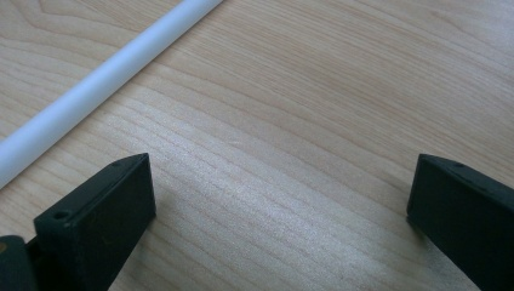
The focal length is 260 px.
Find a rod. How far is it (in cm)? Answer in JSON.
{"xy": [102, 78], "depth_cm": 11.4}
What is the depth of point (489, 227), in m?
0.059
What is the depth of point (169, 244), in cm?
9.3
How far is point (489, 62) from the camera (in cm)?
12.7
